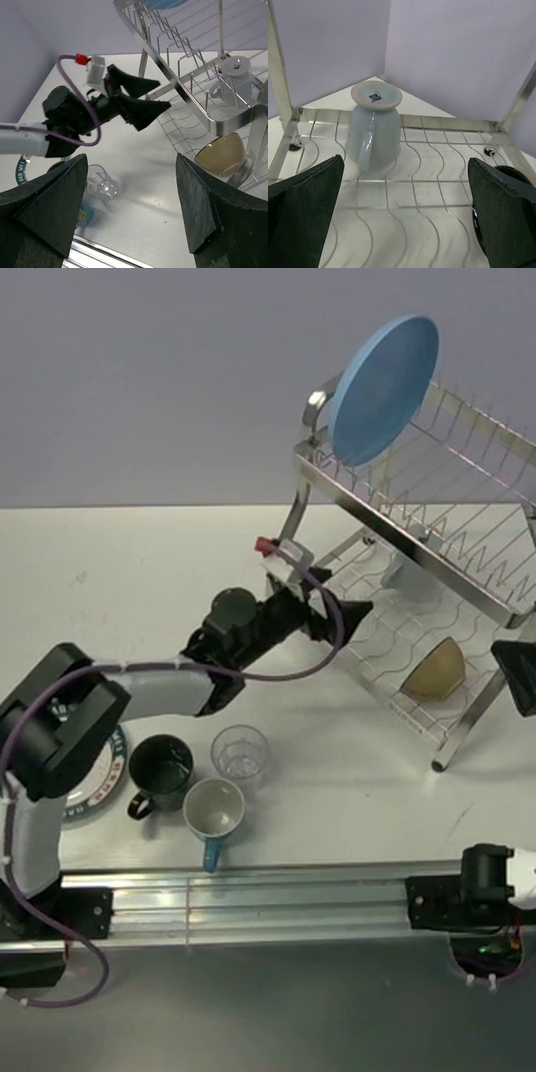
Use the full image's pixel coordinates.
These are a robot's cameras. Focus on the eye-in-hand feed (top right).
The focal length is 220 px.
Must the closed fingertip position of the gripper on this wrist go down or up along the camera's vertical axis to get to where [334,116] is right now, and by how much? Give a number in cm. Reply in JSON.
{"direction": "up", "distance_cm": 4.8}

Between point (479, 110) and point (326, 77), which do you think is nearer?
point (326, 77)

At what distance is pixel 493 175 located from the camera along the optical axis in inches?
4.08

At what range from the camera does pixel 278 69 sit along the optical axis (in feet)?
0.969

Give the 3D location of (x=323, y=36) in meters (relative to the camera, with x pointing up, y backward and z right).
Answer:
(0.191, -0.434, -0.153)

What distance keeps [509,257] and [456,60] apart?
19.74 inches

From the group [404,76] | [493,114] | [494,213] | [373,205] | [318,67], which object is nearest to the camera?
[494,213]

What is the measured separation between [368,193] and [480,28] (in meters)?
0.405

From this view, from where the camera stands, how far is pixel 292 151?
0.373m

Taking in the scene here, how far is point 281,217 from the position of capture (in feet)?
0.275

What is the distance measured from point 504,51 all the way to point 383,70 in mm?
346

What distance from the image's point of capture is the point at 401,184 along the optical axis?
0.317 metres

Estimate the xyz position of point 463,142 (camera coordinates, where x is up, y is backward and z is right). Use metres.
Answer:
(-0.016, -0.405, 0.116)

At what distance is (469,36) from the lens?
1.568ft

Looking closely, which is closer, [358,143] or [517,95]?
[358,143]

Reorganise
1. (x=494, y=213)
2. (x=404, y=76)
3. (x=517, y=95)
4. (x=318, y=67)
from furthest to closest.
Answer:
(x=404, y=76) > (x=318, y=67) > (x=517, y=95) > (x=494, y=213)

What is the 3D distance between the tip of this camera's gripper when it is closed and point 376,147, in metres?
0.154

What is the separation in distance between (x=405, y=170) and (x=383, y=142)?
0.212ft

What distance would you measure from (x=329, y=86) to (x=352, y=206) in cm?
32.7

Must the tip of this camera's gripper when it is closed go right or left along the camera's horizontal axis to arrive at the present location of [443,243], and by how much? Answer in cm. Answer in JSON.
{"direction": "right", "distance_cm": 4.8}

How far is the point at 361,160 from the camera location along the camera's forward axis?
0.277 metres

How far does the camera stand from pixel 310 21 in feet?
1.304

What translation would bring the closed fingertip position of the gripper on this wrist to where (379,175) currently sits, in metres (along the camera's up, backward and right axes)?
(-0.043, -0.175, -0.034)

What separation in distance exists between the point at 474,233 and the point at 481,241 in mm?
13

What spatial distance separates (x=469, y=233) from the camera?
0.880 ft

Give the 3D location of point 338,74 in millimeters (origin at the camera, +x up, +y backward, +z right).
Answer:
(139, -520, -149)

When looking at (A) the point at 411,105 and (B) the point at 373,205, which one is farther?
(A) the point at 411,105
